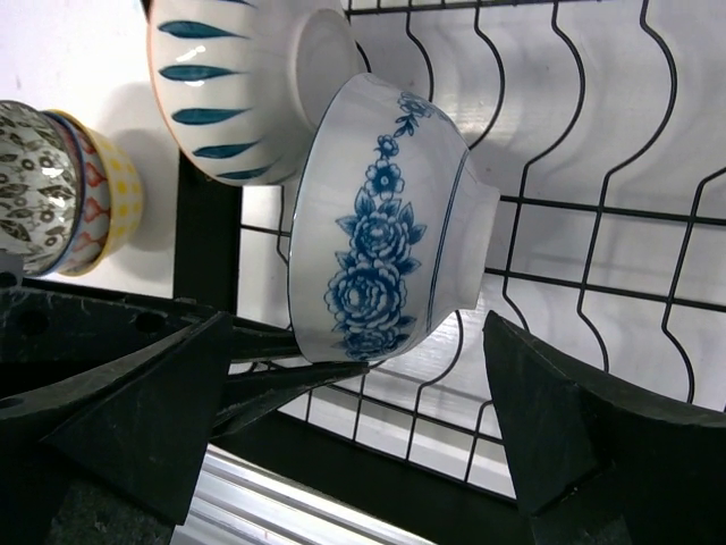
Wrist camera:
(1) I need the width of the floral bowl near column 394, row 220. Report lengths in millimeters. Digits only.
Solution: 70
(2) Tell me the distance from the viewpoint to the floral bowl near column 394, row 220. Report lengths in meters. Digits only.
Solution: 0.147
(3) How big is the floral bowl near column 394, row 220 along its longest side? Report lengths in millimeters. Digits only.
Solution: 99
